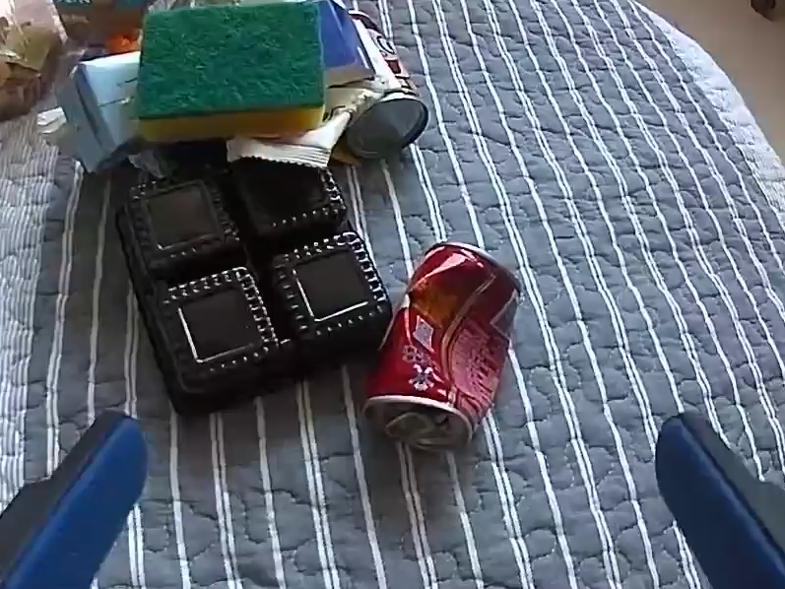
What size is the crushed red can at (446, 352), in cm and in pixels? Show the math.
Physical size ~ 9.2 cm
Edge pixels: (407, 444), (488, 256)
Size in the image = sqrt((488 - 407)**2 + (444 - 256)**2) = 205 px
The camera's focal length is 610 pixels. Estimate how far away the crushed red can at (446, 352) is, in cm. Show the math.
Depth = focal length * physical size / size in the image = 610 * 9.2 / 205 = 27.4 cm
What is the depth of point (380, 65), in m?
0.345
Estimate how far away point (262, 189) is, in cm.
28.1
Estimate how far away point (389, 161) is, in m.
0.371
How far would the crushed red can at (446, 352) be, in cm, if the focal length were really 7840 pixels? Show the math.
Depth = focal length * physical size / size in the image = 7840 * 9.2 / 205 = 351.8 cm
